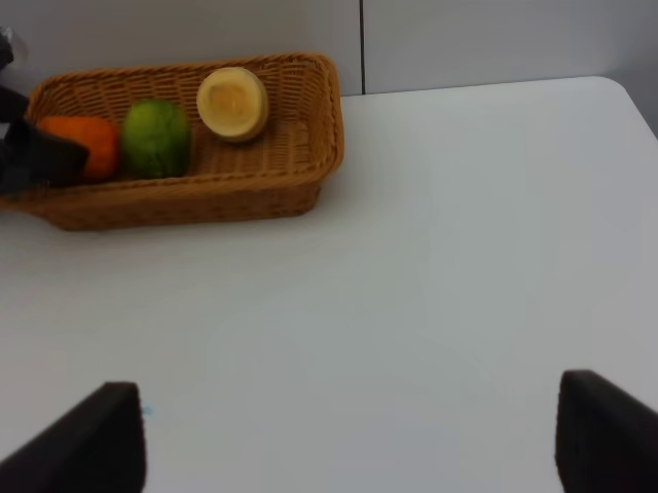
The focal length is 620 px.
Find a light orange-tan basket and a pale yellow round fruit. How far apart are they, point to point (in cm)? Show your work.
Light orange-tan basket: pixel (309, 154), depth ≈ 58.9 cm
Pale yellow round fruit: pixel (233, 103), depth ≈ 57.0 cm
Offset in the image plane ≈ 8.2 cm
Depth offset = 58.9 − 57.0 = 1.9 cm
Distance = √(offset in the image plane² + depth offset²) = √(8.2² + 1.9²) = 8.4 cm
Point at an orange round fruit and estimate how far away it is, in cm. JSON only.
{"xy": [85, 142], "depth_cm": 52.1}
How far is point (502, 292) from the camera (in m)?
0.474
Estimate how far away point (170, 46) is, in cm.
61.6
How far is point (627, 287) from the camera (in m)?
0.468
